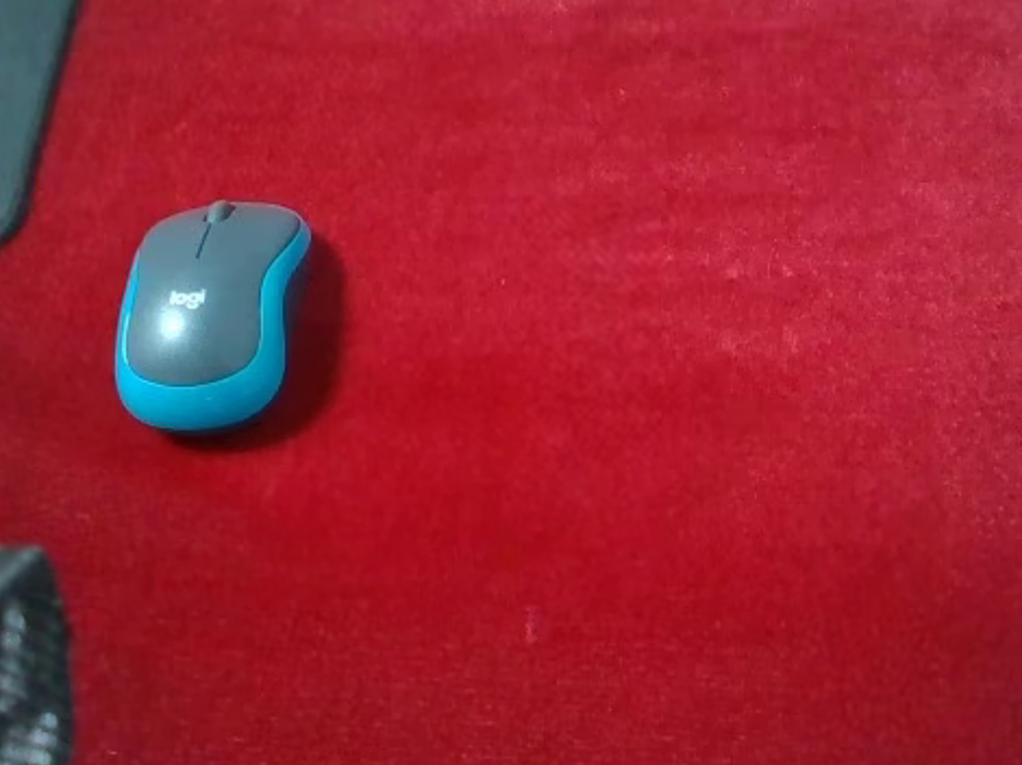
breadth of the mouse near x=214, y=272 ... 54 mm.
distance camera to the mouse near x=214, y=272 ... 425 mm.
